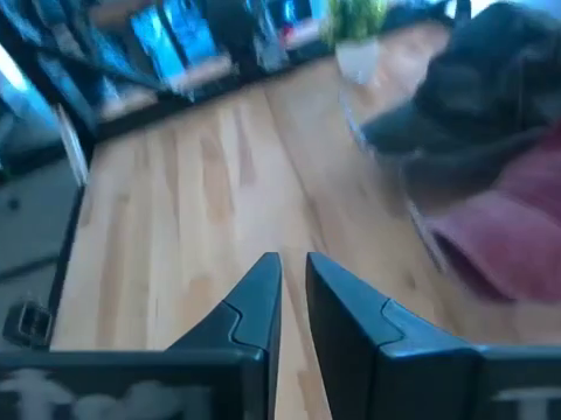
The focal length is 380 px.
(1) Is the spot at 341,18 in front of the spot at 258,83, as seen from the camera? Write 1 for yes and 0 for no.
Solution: 1
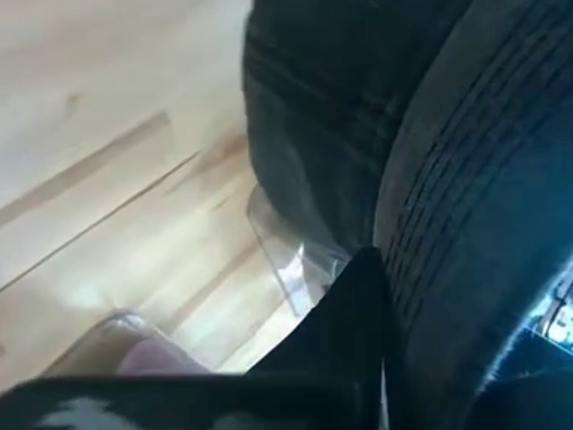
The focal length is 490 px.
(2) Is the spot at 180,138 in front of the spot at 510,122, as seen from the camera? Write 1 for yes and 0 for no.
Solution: 0
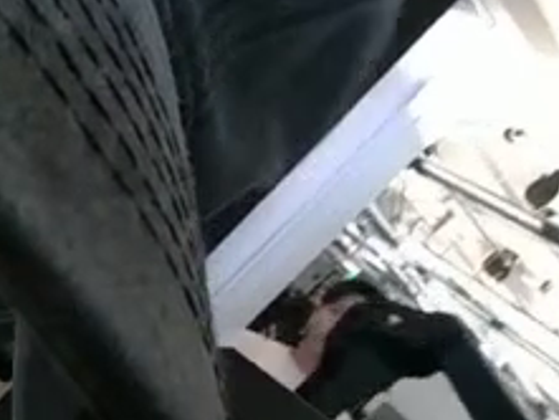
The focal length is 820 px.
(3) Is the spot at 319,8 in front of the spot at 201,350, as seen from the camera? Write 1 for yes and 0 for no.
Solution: 0
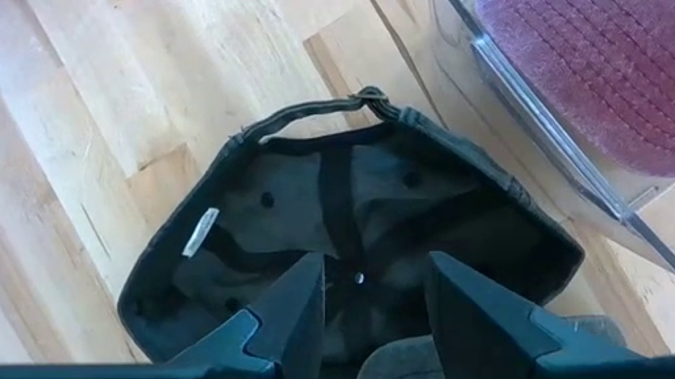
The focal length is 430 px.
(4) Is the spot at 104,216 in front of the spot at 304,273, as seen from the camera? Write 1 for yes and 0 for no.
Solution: 0
